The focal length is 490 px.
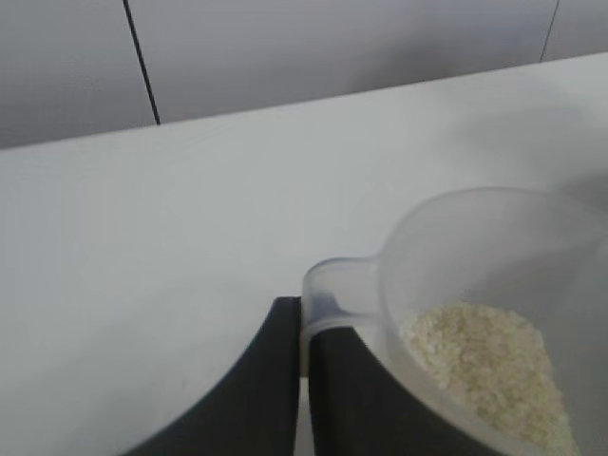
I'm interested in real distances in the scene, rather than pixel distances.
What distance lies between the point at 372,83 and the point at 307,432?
0.365 metres

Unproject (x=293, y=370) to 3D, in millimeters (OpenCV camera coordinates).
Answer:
(-3, 28, 90)

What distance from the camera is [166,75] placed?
16.41 inches

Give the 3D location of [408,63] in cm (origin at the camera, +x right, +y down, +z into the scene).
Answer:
(9.5, -14.7, 47.8)

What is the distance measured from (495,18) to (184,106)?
30.3cm

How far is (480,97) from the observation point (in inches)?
15.76

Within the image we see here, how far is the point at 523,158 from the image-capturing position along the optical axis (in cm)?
33.2

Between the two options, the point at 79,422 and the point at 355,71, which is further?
the point at 355,71

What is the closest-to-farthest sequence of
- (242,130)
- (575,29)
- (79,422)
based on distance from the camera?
(79,422)
(242,130)
(575,29)

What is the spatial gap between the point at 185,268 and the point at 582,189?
240 millimetres

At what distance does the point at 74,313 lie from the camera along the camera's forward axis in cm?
24.3

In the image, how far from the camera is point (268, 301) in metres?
0.243

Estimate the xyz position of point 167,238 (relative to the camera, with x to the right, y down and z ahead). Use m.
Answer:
(-0.081, 0.013, 0.282)

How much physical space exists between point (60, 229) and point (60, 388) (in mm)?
110

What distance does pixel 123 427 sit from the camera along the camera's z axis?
0.199m

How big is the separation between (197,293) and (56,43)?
24.8 cm

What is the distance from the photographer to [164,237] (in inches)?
11.16

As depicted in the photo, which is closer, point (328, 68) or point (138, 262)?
point (138, 262)

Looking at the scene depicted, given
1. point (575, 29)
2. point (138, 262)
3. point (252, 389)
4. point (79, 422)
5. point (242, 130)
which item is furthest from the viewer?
point (575, 29)

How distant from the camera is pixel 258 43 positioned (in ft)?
1.381

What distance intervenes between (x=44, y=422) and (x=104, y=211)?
0.135 meters

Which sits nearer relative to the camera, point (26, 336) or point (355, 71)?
point (26, 336)

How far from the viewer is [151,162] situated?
343 mm
